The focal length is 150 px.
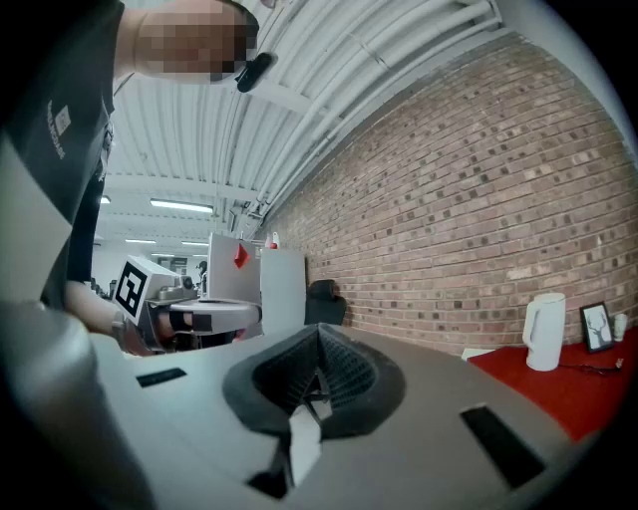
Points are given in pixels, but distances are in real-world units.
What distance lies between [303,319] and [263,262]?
699 millimetres

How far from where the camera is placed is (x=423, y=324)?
0.704m

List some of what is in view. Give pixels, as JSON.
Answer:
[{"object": "kettle", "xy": [543, 332]}, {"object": "brick wall", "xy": [479, 198]}]

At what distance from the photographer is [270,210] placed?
3.091 metres

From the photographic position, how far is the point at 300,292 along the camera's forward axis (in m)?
1.540

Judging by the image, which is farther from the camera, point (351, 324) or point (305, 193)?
point (305, 193)

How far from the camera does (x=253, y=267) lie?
1.270m

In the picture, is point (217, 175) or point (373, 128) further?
point (217, 175)

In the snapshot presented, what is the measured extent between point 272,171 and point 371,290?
1.715 m

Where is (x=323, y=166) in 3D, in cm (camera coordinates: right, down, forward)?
(5.9, -98.6, 157.1)

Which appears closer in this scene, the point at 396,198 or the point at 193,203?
the point at 396,198

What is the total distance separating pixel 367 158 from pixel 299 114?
3.158 ft

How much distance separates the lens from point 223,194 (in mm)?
2385

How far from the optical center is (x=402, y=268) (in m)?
0.846

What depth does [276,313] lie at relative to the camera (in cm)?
133.8

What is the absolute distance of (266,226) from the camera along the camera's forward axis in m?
3.261

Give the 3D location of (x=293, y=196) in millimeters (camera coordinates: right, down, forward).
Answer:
(-371, -858, 2171)

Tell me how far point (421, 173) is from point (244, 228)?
3638 millimetres
